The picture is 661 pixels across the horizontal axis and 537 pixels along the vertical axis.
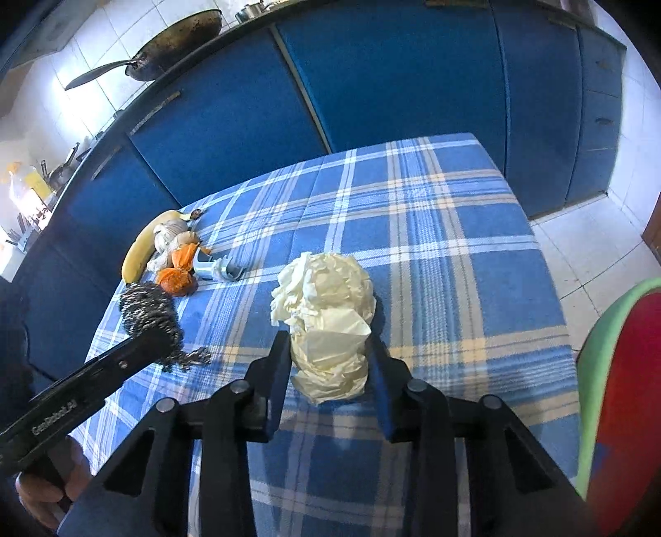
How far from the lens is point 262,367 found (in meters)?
0.09

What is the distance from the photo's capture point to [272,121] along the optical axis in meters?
0.43

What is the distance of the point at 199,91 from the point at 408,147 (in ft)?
1.34

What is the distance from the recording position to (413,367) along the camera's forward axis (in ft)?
0.38

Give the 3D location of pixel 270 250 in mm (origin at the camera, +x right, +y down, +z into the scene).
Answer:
(-50, -20, 212)

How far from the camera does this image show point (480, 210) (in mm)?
158

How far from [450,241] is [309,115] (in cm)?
41.5

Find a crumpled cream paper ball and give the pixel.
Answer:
(328,326)

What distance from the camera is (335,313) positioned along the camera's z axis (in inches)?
4.07

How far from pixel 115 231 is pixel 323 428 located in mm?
776

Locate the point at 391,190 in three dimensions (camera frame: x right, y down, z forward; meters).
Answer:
(0.054, -0.072, 0.205)

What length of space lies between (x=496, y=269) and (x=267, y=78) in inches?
18.69

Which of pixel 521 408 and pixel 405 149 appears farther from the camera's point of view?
pixel 405 149

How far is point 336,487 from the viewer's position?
91 mm

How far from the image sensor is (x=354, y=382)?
108 millimetres

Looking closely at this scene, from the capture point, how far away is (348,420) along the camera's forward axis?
112 mm

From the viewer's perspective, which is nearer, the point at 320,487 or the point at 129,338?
the point at 320,487

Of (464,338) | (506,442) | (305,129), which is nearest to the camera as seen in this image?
(506,442)
